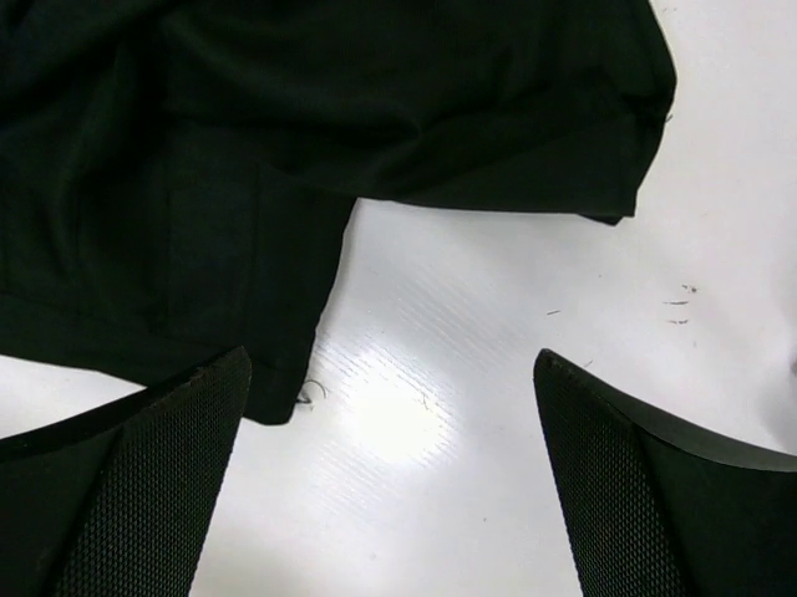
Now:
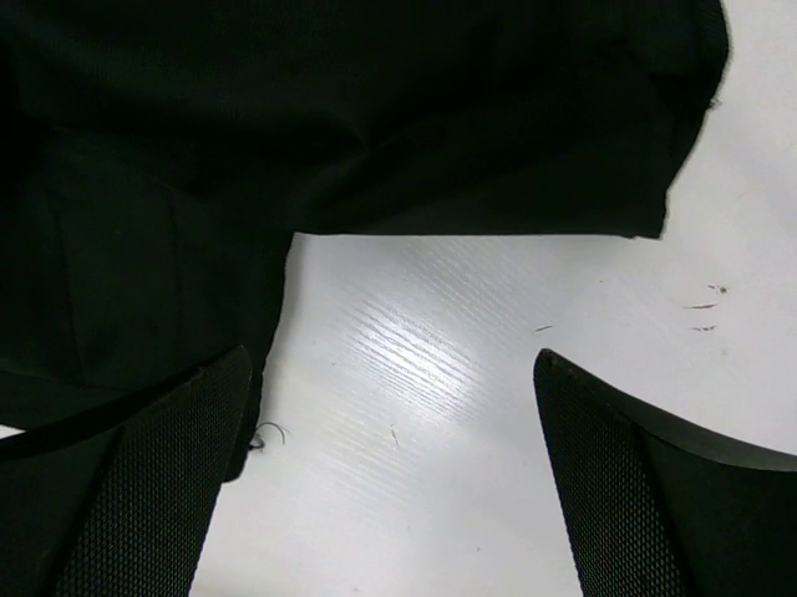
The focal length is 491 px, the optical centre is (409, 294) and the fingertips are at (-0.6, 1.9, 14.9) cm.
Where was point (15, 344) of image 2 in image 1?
[123, 297]
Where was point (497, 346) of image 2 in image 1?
[516, 325]
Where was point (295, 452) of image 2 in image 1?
[334, 409]
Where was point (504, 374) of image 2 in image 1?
[521, 352]
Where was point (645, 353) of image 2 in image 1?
[633, 340]
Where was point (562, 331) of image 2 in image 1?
[568, 317]
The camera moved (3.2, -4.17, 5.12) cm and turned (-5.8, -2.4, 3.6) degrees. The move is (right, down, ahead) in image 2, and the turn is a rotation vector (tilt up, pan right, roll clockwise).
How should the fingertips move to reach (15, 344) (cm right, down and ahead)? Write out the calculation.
Match in image 1: (123, 297)
Lens distortion: small
Without the rotation = (123, 297) rotated by (5.8, 2.4, -3.6) degrees = (148, 265)
Disparity in x = 148 - 15 = 133 px
Pixels from centre = 148 - 409 = -261 px
Depth = (focal length · move right - pixels from centre · move ahead) / disparity = (491 · 3.2 - (-261) · 5.12) / 133 = (1571.2 - (-1336.32)) / 133 = 2907.52 / 133 = 21.9 cm
Right of the camera ≈ -17.9 cm
Down from the camera ≈ 2.3 cm
From the fingertips = (right, down, depth) - fingertips = (-17.9, 2.3, 21.9) - (-0.6, 1.9, 14.9) = (-17.3, 0.4, 7.0) cm
Between the fingers? no
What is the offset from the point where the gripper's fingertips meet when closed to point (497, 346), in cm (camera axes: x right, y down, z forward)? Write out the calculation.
Match in image 1: (516, 325)
Lens distortion: small
Without the rotation = (516, 325) rotated by (5.8, 2.4, -3.6) degrees = (538, 268)
Disparity in y = 268 - 346 = -78 px
Pixels from centre = 268 - 294 = -26 px
Depth = (focal length · move down - pixels from centre · move ahead) / disparity = (491 · (-4.17) - (-26) · 5.12) / (-78) = (-2047.47 - (-133.12)) / (-78) = -1914.35 / (-78) = 24.5 cm
Right of the camera = (x - centre x) · depth / focal length = (497 - 409) · 24.5 / 491 = 4.4 cm
Down from the camera = (y - centre y) · depth / focal length = (346 - 294) · 24.5 / 491 = 2.6 cm
From the fingertips = (right, down, depth) - fingertips = (4.4, 2.6, 24.5) - (-0.6, 1.9, 14.9) = (5.0, 0.7, 9.6) cm
Between the fingers? no
